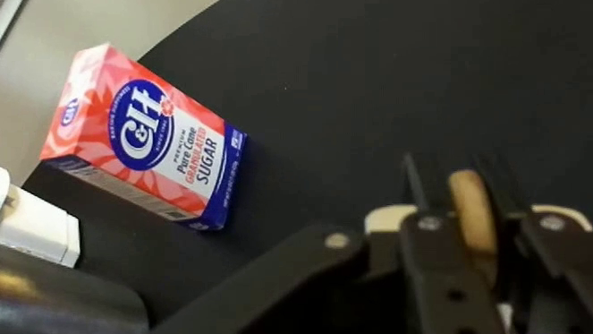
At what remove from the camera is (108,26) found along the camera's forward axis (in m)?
1.002

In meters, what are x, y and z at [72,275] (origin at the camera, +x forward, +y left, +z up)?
(0.577, 0.190, -0.092)

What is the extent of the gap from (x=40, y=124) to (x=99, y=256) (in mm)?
317

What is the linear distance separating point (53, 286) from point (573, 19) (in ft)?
1.492

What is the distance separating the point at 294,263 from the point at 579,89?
38.7 cm

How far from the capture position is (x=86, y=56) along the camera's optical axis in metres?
0.532

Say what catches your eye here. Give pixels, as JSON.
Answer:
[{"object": "spoon", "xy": [475, 216]}]

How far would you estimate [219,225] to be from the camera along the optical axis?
60.2 centimetres

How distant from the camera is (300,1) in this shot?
68.5cm

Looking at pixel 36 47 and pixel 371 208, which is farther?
pixel 36 47

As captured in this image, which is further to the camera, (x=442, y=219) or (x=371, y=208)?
(x=371, y=208)

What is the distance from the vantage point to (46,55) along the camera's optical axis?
945 millimetres

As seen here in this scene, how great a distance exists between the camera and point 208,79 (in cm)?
72.8

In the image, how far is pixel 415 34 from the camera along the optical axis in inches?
22.09

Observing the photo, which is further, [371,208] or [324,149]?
[324,149]

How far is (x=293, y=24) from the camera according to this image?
673mm

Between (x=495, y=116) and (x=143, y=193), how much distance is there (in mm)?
283

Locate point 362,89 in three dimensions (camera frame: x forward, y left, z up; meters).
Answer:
(0.575, -0.059, 0.069)
